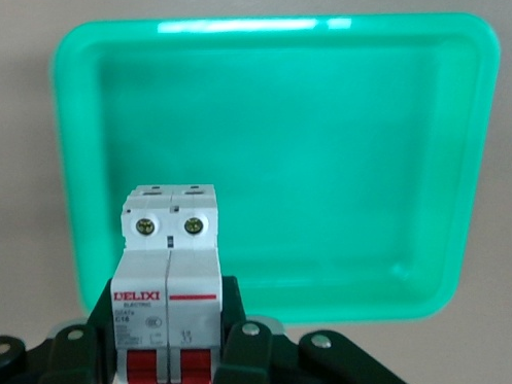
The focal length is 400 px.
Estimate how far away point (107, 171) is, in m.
0.341
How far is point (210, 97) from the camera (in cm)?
32.4
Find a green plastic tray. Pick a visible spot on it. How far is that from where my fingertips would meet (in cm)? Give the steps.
Where the fingertips would meet: pixel (171, 298), depth: about 16.4 cm
Green plastic tray: pixel (334, 130), depth: about 33.3 cm
Forward = object depth - fingertip depth = 33.3 - 16.4 = 16.9 cm
Right of the fingertips: about 12.5 cm
Down from the fingertips: about -7.9 cm
Straight-line distance = sqrt(forward^2 + right^2 + down^2) = sqrt(16.9^2 + 12.5^2 + (-7.9)^2) = 22.5 cm
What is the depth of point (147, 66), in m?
0.316
